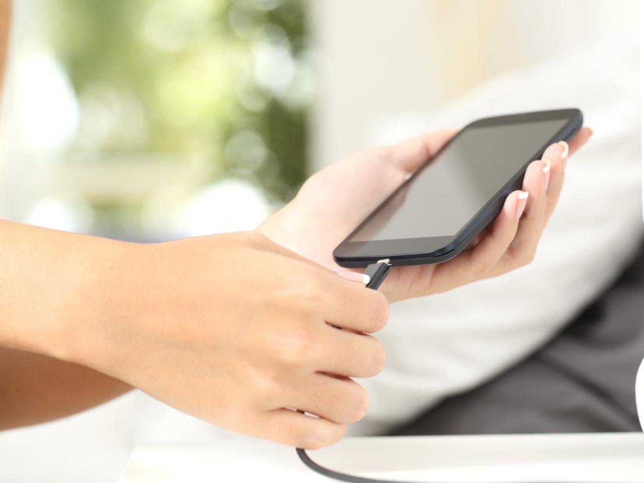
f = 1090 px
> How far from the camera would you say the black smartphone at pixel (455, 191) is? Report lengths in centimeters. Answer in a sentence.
The camera is separated from the black smartphone at pixel (455, 191) by 47.1 cm.
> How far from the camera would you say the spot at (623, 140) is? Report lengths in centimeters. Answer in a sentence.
The camera is separated from the spot at (623, 140) by 58.9 cm.
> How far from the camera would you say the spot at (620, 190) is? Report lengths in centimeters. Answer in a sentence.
The camera is separated from the spot at (620, 190) by 57.7 cm.
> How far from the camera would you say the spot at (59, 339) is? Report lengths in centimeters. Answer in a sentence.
The camera is separated from the spot at (59, 339) by 35.8 cm.
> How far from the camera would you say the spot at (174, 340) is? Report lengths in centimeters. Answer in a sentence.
The camera is separated from the spot at (174, 340) by 35.1 cm.
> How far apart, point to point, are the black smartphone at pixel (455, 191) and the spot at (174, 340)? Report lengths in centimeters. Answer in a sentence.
The distance of the black smartphone at pixel (455, 191) from the spot at (174, 340) is about 16.8 cm.
